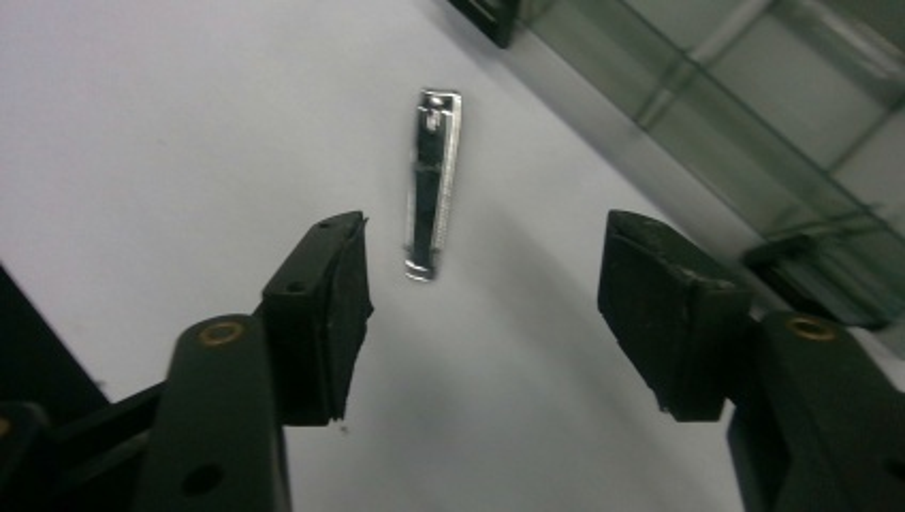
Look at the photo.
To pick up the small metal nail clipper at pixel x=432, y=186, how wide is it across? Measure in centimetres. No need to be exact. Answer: The small metal nail clipper at pixel x=432, y=186: about 1 cm.
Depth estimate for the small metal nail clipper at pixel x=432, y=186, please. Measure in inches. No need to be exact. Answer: 5 in, roughly.
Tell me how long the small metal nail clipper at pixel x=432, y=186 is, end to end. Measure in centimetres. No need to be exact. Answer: Maybe 6 cm.
